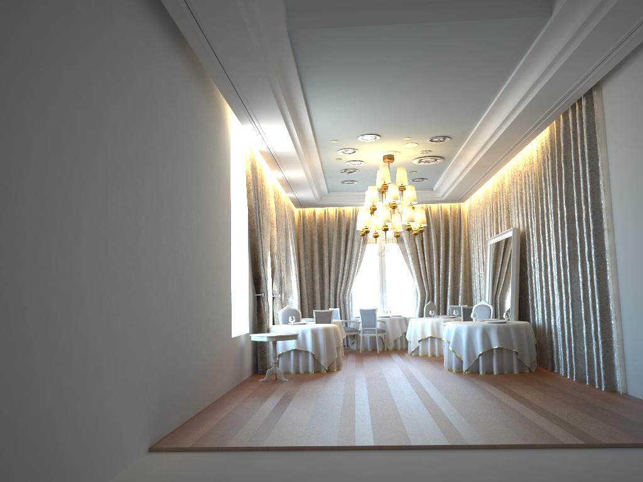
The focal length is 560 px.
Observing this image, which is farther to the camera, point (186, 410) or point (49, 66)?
point (186, 410)

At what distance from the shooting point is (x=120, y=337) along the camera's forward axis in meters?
4.52

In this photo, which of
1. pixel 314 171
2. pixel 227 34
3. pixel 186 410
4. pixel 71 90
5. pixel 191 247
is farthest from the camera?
pixel 314 171

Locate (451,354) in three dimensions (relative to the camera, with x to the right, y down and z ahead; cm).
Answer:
(235, 205, 1008)

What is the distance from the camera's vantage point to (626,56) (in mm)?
6940

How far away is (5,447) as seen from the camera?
3.01 m

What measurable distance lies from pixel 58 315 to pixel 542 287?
863cm

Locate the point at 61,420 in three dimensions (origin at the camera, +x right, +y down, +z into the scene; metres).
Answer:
(-1.67, 1.15, 3.58)

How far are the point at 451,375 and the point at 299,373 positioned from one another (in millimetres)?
2666

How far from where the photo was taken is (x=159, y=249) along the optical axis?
5.47 metres

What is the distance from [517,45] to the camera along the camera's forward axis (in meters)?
6.76

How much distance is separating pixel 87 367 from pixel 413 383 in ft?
18.5

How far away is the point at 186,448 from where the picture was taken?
16.5 ft

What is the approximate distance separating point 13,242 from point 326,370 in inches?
303

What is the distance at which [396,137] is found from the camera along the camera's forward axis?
10486mm

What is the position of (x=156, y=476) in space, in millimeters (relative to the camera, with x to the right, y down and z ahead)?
(-1279, 1829, 4320)

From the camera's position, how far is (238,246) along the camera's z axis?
10.1 metres

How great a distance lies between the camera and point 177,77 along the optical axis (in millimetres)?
6220

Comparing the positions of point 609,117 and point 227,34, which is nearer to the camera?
point 227,34

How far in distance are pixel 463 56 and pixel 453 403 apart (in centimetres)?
433

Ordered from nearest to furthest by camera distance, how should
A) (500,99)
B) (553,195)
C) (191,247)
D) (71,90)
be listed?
1. (71,90)
2. (191,247)
3. (500,99)
4. (553,195)

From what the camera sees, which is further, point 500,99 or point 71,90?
point 500,99

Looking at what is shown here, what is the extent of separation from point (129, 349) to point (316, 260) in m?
11.7
